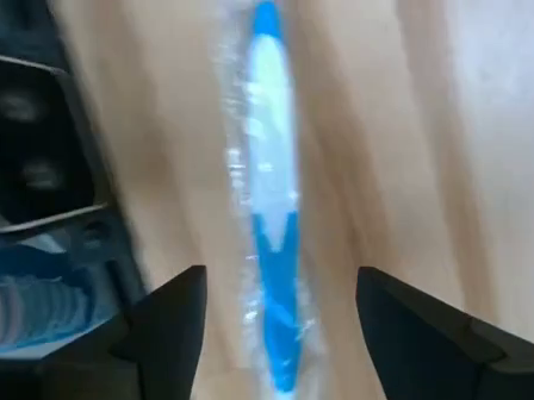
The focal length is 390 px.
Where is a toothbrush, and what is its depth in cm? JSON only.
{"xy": [271, 125], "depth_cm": 10.7}
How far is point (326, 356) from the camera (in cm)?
12.6
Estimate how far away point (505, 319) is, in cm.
11.3
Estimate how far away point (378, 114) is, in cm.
10.8
